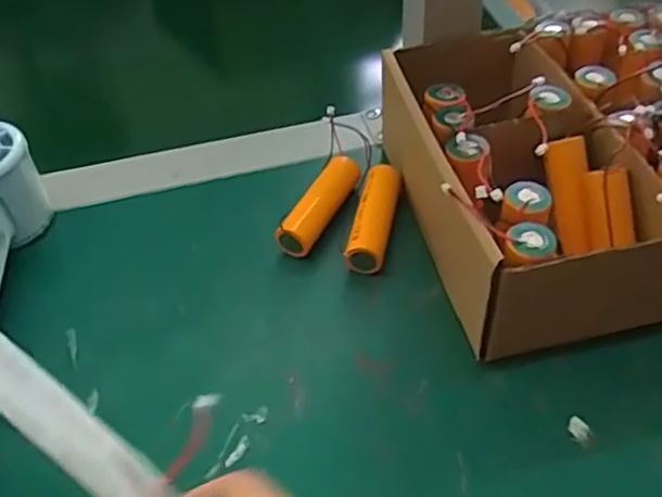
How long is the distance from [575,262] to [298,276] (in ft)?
0.520

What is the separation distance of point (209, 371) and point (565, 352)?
7.17 inches

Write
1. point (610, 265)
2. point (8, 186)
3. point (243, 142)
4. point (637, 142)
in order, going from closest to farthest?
point (610, 265) < point (637, 142) < point (8, 186) < point (243, 142)

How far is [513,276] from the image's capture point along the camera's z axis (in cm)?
30.5

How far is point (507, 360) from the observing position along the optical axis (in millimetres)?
352

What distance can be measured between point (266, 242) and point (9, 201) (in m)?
0.148

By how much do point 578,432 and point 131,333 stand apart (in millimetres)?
236

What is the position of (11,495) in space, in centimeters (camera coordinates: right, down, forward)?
(-14.7, 11.3, 32.0)

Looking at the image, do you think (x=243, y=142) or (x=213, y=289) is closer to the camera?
(x=213, y=289)

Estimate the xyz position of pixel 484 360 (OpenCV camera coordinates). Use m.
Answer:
(0.077, 0.057, 0.351)

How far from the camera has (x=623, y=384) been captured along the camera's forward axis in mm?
337

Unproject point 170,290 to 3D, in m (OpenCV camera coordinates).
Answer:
(-0.093, 0.024, 0.403)

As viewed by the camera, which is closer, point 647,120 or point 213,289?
point 647,120

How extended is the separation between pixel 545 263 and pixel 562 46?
185 mm

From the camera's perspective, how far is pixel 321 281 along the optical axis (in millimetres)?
398

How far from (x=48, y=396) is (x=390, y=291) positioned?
0.655ft

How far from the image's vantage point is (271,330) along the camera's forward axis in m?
0.375

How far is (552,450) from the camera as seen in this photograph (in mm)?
321

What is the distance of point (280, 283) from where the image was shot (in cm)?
39.9

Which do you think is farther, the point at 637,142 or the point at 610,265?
the point at 637,142

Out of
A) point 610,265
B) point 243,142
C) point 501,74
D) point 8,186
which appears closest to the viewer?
point 610,265

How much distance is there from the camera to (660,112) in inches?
14.12

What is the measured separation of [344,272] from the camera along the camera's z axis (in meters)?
0.399
